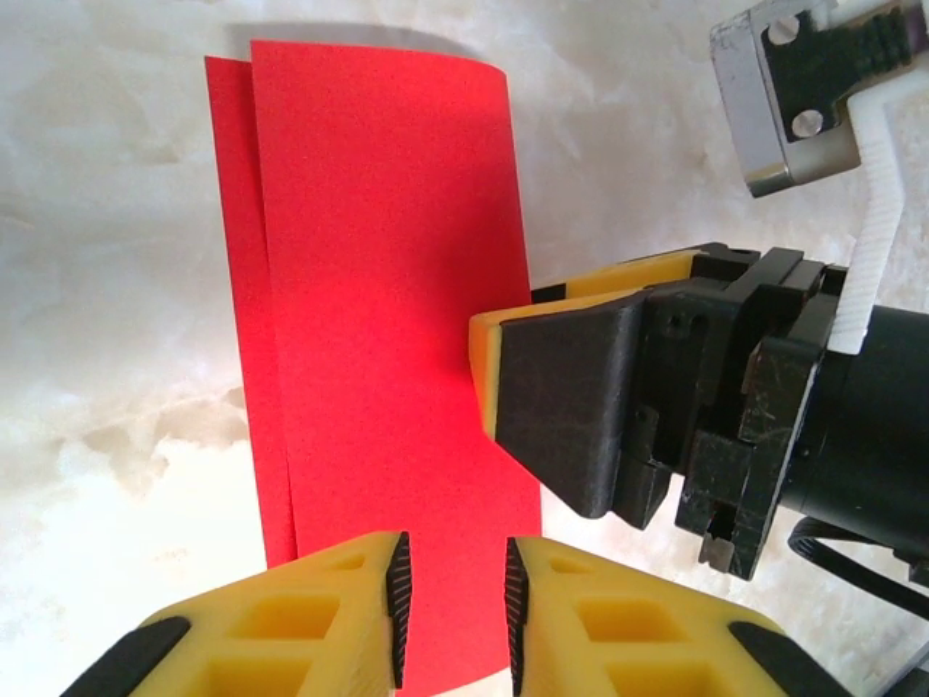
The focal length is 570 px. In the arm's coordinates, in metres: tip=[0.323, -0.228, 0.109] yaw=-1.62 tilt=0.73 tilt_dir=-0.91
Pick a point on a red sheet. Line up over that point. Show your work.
Red sheet: at (392, 196)
Spot straight below the gripper: (282, 464)
Error right in the picture ≈ 0.033 m
Error up in the picture ≈ 0.085 m
Picture right, in the arm's axes = (cos(yaw), sin(yaw)) = (cos(-1.62), sin(-1.62)) = (-0.049, -0.999)
Picture up, in the arm's axes = (-sin(yaw), cos(yaw)) = (0.999, -0.049)
Move = error right · picture right + error up · picture up = 0.033 · (-0.049, -0.999) + 0.085 · (0.999, -0.049) = (0.083, -0.037) m
Target = tip + move = (0.323, -0.228) + (0.083, -0.037) = (0.406, -0.265) m
Length of the move = √(0.083² + (-0.037)²) = 0.091 m
Lined up before the move (within 0.02 m)? 0.091 ≥ 0.02, so no
